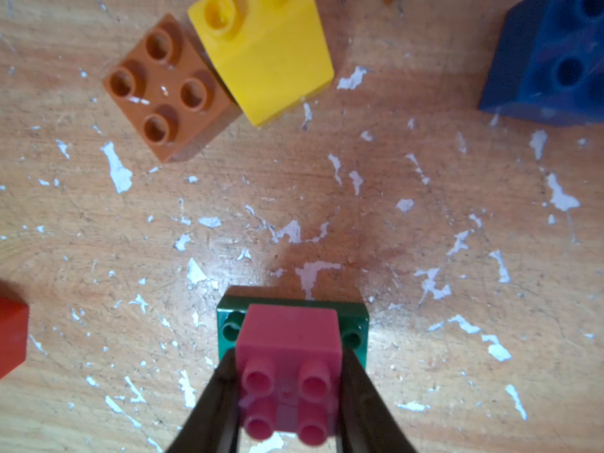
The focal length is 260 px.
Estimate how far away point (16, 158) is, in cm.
11.6
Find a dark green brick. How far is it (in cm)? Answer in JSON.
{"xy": [232, 308], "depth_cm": 11.0}
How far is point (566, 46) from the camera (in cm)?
7.8
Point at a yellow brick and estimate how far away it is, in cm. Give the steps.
Pixel: (256, 21)
Endpoints: (216, 69), (317, 10)
Size in the image = √((317 − 216)² + (69 − 10)²) = 117 px
Physical size ≈ 3.2 cm
Depth = focal length × physical size ÷ size in the image = 260 × 3.2 ÷ 117 = 7.1 cm
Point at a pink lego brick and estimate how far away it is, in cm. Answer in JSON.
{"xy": [290, 339], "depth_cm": 7.4}
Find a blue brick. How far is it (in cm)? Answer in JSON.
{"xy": [568, 75], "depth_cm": 7.9}
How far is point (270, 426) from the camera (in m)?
0.062
